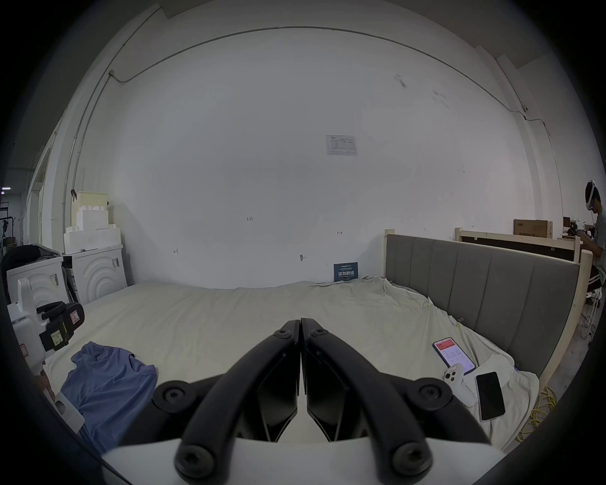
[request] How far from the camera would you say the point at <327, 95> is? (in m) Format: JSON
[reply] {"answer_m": 1.100}
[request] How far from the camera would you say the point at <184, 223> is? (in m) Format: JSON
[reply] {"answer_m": 1.156}
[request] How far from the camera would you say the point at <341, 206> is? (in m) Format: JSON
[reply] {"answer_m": 1.197}
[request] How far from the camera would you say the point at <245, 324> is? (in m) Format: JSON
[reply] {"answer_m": 0.668}
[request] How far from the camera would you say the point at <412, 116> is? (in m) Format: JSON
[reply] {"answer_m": 1.139}
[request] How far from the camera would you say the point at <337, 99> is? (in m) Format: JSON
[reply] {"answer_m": 1.108}
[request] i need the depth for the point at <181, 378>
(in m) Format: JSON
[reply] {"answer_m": 0.329}
